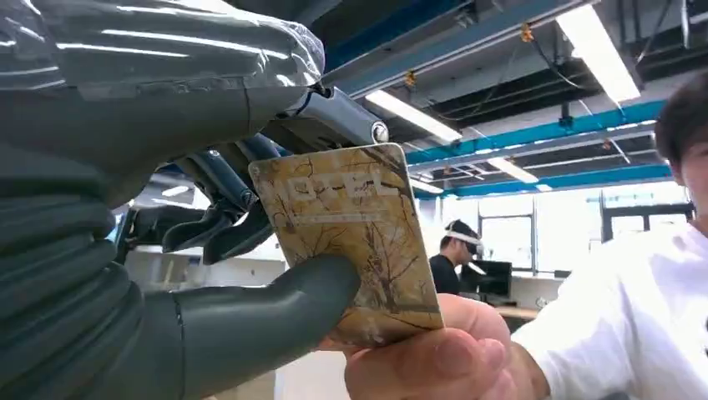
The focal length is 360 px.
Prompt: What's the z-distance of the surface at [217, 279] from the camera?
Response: 0.977 m

